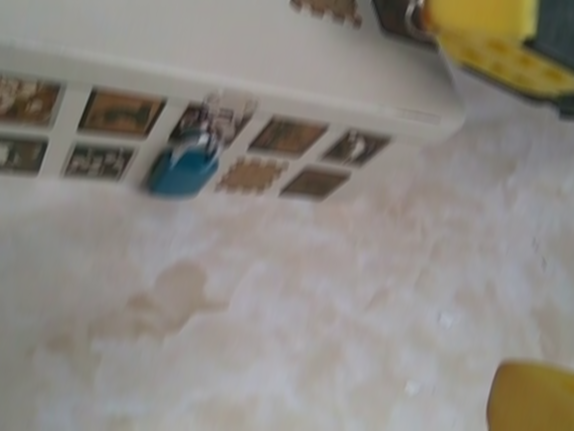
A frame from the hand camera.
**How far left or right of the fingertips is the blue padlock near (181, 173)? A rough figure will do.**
2 cm left.

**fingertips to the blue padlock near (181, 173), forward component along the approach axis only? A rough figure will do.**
14 cm.

